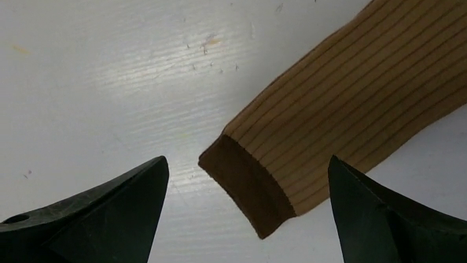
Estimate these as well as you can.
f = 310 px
Sideways adjustment for the darker brown cuff at (252, 187)? Use cm.
Answer: right: 0.2
Identify whether the tan-brown sock at (420, 53) is left or right of the gripper in the image.
Answer: right
Tell me whether the jaws would still fall short of the darker brown cuff at (252, 187) once pushed 4cm along their axis. Yes or no?
Answer: no
